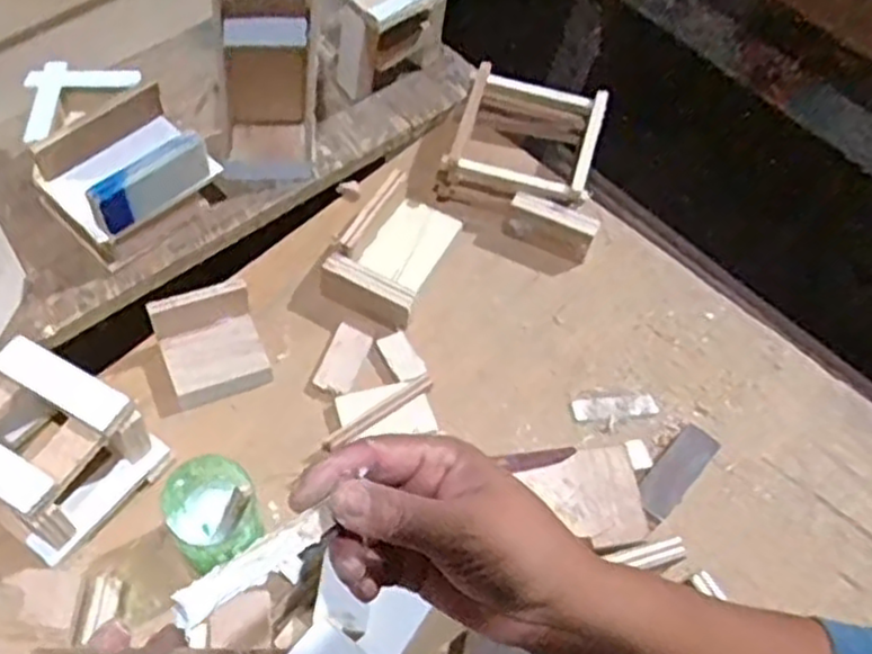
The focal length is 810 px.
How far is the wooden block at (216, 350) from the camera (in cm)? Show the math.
Endpoints: (194, 290), (228, 396)
Physical size ≈ 8.0 cm
Size in pixels = √((228 − 194)² + (396 − 290)²) = 111 px
Depth = focal length × physical size ÷ size in pixels = 810 × 8.0 ÷ 111 = 58.4 cm
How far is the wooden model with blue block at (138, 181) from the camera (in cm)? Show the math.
Endpoints: (60, 75), (184, 217)
Physical size ≈ 14.4 cm
Size in pixels = √((184 − 60)² + (217 − 75)²) = 189 px
Depth = focal length × physical size ÷ size in pixels = 810 × 14.4 ÷ 189 = 61.7 cm
